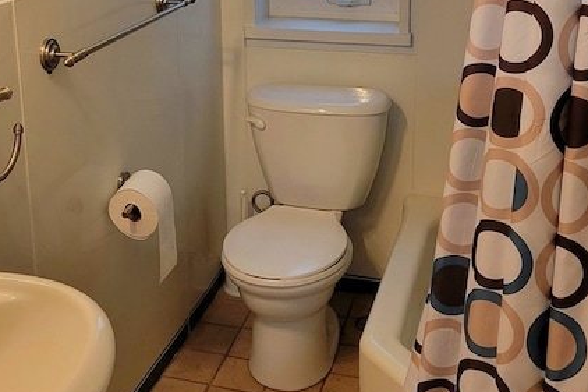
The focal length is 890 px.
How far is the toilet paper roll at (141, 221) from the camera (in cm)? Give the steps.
Edges: (114, 191), (176, 266)
Real size ≈ 24.0 cm
Apparent size = √((176 - 114)² + (266 - 191)²) = 97 px
Distance = focal length · real size / apparent size = 890 · 24.0 / 97 = 220.2 cm
